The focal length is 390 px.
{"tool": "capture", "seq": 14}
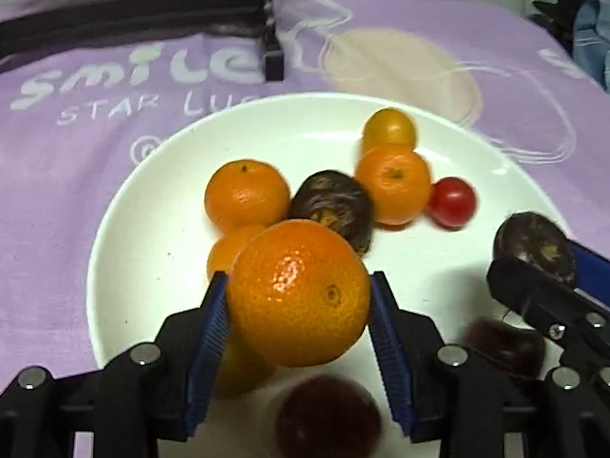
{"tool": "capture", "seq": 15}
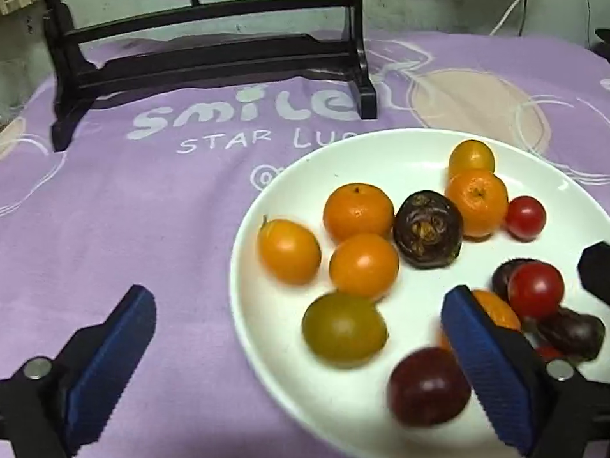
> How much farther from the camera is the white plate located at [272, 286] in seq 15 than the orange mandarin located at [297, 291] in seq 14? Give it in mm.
117
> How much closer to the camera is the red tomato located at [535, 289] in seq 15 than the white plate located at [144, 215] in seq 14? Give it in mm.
33
